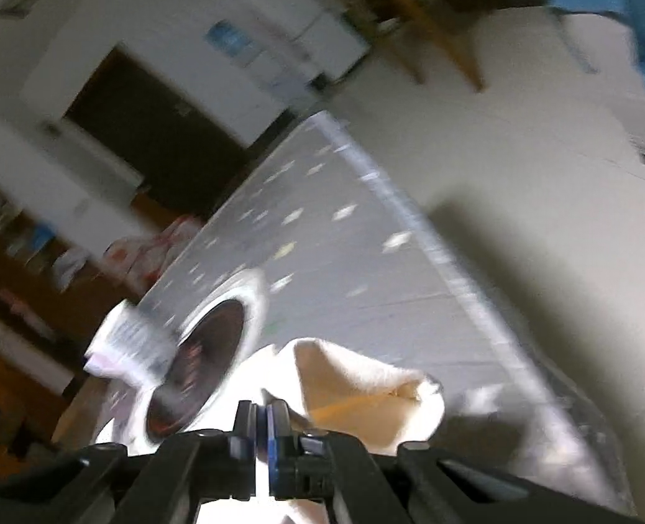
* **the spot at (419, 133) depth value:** 7 ft
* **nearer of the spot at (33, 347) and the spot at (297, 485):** the spot at (297, 485)
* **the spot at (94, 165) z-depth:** 14 ft
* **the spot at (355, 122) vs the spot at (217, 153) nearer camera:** the spot at (355, 122)
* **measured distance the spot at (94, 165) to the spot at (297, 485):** 16 ft
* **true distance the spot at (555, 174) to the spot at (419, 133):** 3 ft
